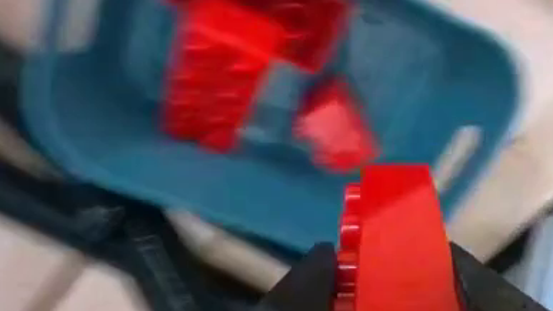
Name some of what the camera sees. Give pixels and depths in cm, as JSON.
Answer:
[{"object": "teal tray", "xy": [480, 84], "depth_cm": 17.3}, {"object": "red block", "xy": [402, 276], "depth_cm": 7.6}]

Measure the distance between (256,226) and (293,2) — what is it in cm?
8.6

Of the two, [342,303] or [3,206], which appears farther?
[3,206]

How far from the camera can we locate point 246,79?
0.181 metres

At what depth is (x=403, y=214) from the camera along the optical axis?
0.307 feet

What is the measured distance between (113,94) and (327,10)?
92 millimetres

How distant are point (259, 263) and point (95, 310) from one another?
107 millimetres

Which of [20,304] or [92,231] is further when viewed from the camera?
[20,304]

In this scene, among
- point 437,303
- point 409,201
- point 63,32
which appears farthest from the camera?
point 63,32

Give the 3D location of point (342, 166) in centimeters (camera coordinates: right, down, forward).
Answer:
(3.0, 0.5, 20.7)

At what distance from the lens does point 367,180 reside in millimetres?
108

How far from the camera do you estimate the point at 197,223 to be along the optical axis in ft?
0.849

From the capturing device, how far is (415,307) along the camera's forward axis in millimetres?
69

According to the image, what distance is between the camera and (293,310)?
2.76 inches

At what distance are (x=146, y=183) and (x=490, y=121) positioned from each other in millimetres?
130

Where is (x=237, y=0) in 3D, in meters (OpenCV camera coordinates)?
(-0.013, -0.055, 0.171)

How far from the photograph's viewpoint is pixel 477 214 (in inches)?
10.02

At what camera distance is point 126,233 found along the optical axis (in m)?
0.184
